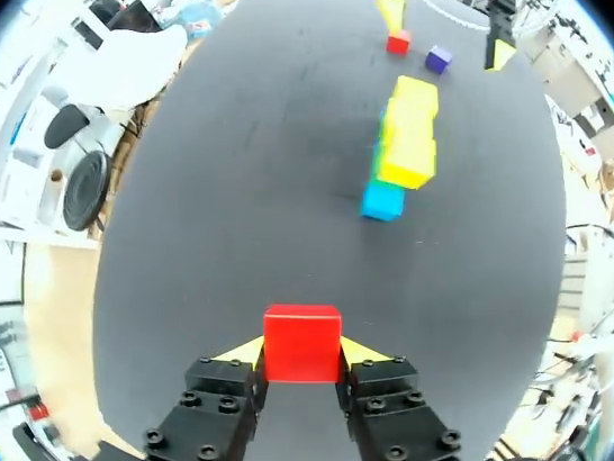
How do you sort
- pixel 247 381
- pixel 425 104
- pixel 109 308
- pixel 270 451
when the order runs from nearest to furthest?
pixel 247 381, pixel 425 104, pixel 270 451, pixel 109 308

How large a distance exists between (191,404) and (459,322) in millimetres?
260

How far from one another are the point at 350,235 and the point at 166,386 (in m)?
0.30

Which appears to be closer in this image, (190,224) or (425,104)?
(425,104)

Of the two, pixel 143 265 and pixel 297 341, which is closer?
pixel 297 341

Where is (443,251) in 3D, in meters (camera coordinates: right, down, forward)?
(0.144, 0.019, 0.220)

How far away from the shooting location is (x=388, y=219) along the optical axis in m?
0.22

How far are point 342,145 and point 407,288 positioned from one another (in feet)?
0.54

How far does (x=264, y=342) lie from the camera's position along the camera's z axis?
3.45 inches

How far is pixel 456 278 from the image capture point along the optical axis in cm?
21.5

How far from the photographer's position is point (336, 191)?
0.24 metres

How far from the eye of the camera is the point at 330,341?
0.285 feet

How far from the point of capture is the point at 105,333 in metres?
0.23

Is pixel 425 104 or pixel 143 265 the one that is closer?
pixel 425 104

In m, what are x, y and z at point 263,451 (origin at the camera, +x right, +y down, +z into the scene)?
(-0.053, 0.276, 0.196)

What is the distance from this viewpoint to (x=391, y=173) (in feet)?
0.51

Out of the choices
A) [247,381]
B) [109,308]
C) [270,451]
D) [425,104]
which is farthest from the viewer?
[109,308]

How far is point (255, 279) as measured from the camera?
0.759 feet

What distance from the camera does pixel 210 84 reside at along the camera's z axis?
27.4cm

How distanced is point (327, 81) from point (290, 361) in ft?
0.99

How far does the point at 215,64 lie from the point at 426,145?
32.8cm

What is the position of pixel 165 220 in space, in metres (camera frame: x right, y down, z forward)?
(-0.169, -0.015, 0.249)

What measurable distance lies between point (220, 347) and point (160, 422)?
19.2 centimetres
